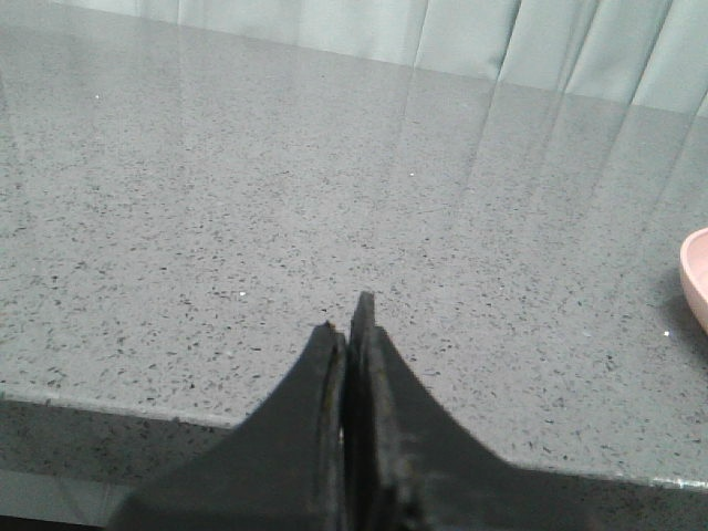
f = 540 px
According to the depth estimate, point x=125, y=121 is 15.5 inches from the camera.
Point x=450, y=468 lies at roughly 2.6 inches from the camera.
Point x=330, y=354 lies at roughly 4.2 inches from the camera.
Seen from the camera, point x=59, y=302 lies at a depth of 8.5 inches.
